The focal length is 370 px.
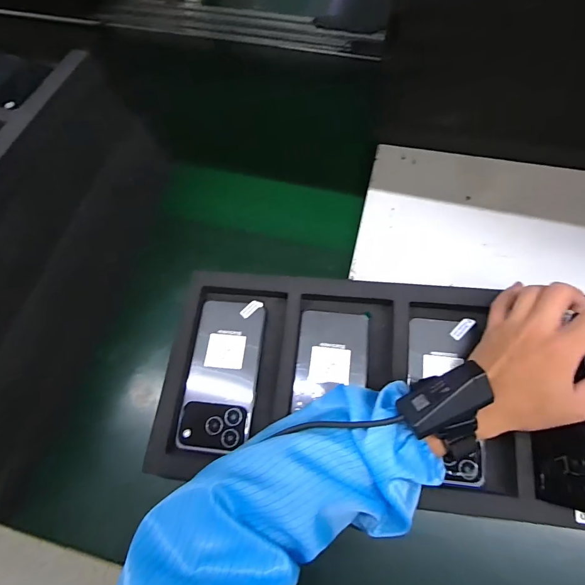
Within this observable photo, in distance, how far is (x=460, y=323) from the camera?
401 mm

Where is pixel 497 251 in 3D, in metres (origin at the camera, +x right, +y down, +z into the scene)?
(0.254, -0.050, 0.453)

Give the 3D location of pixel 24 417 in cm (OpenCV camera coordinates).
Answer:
(-28.5, 13.3, 39.2)

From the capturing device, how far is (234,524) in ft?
0.829

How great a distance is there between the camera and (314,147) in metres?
0.819

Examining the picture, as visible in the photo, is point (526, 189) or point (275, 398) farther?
point (526, 189)

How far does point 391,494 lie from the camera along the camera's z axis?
0.283 meters

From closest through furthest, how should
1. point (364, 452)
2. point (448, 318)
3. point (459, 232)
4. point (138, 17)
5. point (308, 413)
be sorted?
1. point (364, 452)
2. point (308, 413)
3. point (448, 318)
4. point (459, 232)
5. point (138, 17)

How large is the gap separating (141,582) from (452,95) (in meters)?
0.616

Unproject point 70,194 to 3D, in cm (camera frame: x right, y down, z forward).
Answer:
(-24.1, -10.6, 40.1)

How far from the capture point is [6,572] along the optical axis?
1154mm

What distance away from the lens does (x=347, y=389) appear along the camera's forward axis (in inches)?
13.18

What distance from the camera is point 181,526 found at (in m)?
0.251

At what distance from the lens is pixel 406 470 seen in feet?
0.910

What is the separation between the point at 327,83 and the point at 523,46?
0.421 m

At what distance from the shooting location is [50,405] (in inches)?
16.34

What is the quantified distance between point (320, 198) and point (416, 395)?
0.326 m

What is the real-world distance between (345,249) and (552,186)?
295mm

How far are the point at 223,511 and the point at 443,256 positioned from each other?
369 millimetres

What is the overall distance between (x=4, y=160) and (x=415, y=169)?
1.551 feet

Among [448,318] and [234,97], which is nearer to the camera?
[448,318]

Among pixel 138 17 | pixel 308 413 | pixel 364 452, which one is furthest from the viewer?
pixel 138 17

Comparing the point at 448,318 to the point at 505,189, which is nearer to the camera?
the point at 448,318
